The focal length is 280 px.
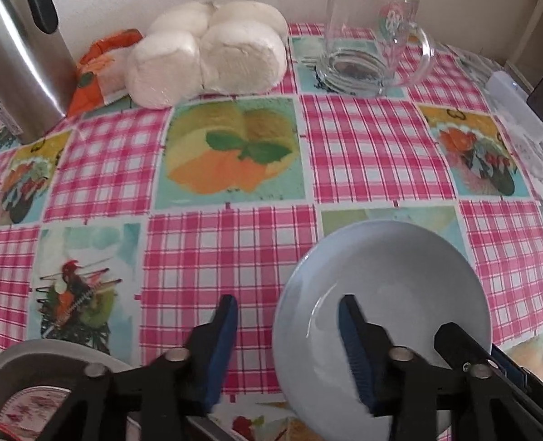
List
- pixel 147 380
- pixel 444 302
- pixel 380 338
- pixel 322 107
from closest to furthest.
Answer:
pixel 147 380 → pixel 380 338 → pixel 444 302 → pixel 322 107

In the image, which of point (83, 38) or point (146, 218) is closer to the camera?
point (146, 218)

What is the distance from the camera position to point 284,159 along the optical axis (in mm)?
208

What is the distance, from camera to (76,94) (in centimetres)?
21.8

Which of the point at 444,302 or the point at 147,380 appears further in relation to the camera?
the point at 444,302

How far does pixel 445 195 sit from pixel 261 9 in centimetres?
23.5

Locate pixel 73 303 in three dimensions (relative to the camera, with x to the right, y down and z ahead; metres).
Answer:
(-0.149, 0.060, 0.163)

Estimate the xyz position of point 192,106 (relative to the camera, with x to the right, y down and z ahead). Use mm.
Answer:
(-74, -106, 238)

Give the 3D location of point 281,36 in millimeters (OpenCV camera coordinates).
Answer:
(7, -176, 225)

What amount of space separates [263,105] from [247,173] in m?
0.078

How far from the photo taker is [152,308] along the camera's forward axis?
16.4 cm

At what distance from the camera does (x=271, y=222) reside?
0.187 m

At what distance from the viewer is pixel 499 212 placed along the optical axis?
0.187 metres

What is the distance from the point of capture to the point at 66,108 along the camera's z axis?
0.834 ft

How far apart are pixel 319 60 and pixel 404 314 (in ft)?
0.813

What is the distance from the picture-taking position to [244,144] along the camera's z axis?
0.215 m

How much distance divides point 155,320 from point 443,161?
25.9 centimetres

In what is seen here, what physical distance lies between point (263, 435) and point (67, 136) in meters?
0.330

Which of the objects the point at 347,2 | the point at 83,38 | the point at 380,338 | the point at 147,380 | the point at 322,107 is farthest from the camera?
the point at 83,38

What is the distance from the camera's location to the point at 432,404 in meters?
0.051

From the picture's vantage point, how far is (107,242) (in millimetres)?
184

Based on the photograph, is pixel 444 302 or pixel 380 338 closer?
pixel 380 338

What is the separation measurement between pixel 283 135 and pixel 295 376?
0.575 feet
